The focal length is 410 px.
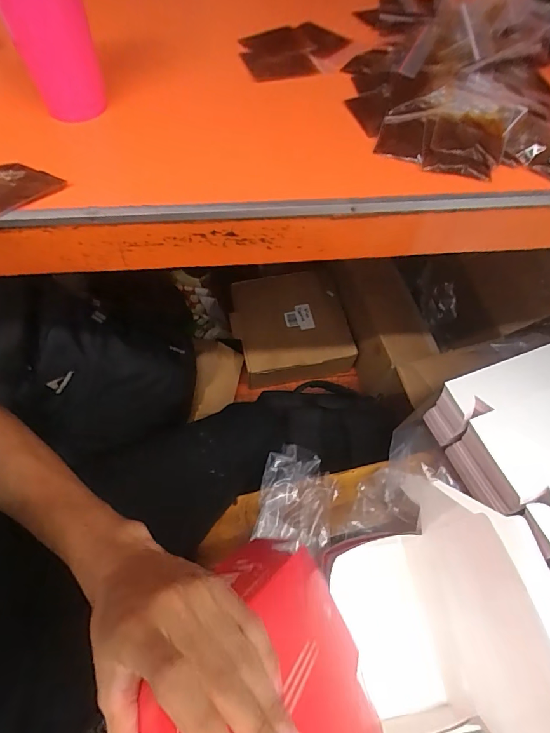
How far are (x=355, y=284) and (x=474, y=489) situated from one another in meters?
0.585

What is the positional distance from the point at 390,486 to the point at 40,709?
44.0 cm

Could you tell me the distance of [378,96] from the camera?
457mm

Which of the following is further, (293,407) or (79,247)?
(293,407)

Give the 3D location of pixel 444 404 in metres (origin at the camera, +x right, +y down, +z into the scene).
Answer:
(0.246, 0.056, 0.588)

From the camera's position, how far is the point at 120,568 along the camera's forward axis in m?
0.275

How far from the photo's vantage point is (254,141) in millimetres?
904

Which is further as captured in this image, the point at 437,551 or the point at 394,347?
the point at 394,347

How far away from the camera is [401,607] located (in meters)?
0.497

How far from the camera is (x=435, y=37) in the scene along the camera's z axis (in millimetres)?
469

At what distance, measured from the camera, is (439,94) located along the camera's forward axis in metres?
0.423

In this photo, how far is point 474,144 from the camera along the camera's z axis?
0.402 m

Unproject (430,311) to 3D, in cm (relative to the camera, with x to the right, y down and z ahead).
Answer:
(36.1, -12.8, 94.5)

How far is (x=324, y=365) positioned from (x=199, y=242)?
0.603 meters

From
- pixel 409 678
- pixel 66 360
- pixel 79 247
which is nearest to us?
pixel 79 247

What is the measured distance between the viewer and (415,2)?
0.613 metres

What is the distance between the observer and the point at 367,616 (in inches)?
20.22

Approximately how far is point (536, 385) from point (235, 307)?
2.156 ft

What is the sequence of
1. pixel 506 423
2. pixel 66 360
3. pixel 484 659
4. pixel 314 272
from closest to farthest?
pixel 484 659 < pixel 506 423 < pixel 66 360 < pixel 314 272

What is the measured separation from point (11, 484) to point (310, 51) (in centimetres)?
58.1

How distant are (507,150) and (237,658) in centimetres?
48.8

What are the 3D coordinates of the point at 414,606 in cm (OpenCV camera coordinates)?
(16.7, 28.8, 48.7)

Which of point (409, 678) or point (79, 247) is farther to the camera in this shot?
point (409, 678)
